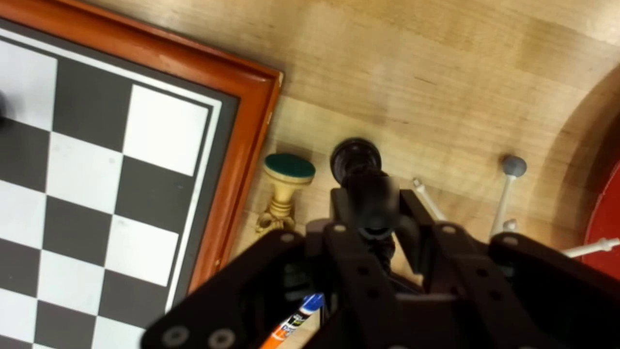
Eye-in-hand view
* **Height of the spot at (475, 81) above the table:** 0 in
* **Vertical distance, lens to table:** 8 in
